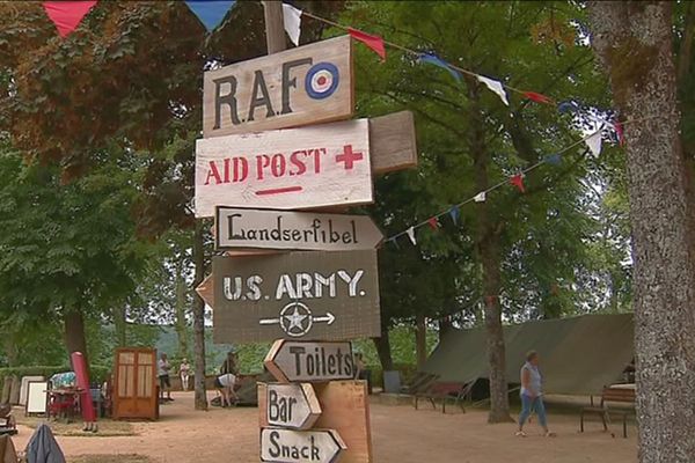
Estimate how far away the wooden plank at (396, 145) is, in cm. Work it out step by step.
Edges: (393, 112), (393, 170)
Actual size ≈ 31.4 cm
Size in the image = 170 - 112 = 58 px
Focal length ≈ 870 px
Distance from the camera = focal length × actual size / size in the image = 870 × 31.4 / 58 = 471.0 cm
